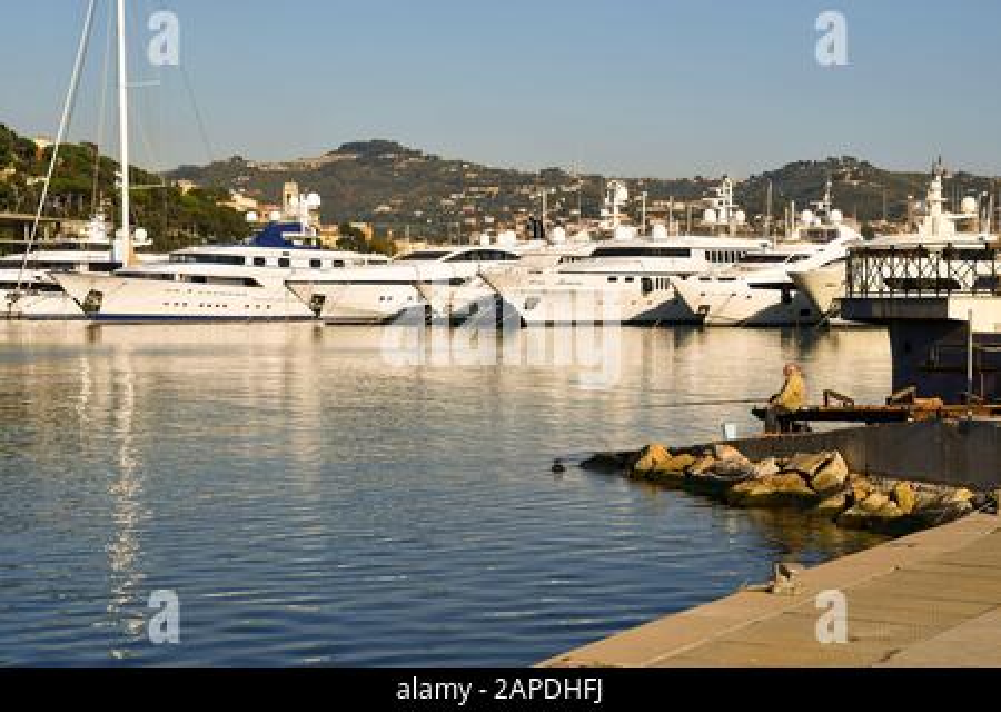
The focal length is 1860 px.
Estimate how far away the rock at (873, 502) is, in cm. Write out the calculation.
Edge pixels: (863, 511), (885, 494)
Physical span ≈ 33.3 cm
Span in the image = √((885 − 863)² + (511 − 494)²) = 28 px
Distance from the camera = focal length × physical span ÷ span in the image = 1860 × 33.3 ÷ 28 = 2212.1 cm
